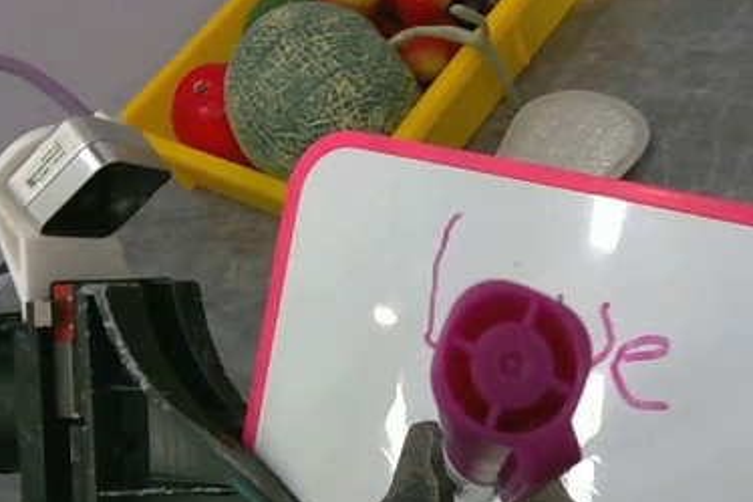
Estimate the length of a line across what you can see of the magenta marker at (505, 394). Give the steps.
Physical span ≈ 1.2 cm
Edges: (433, 388), (576, 401)
Span in pixels = √((576 - 433)² + (401 - 388)²) = 144 px
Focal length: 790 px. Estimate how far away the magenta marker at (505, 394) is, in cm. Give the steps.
Depth = focal length × physical span / span in pixels = 790 × 1.2 / 144 = 6.6 cm
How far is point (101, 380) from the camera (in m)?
0.286
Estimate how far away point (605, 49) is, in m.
0.544
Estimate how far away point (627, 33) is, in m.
0.546
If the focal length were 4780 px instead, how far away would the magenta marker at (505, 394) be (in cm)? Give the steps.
Depth = focal length × physical span / span in pixels = 4780 × 1.2 / 144 = 39.8 cm
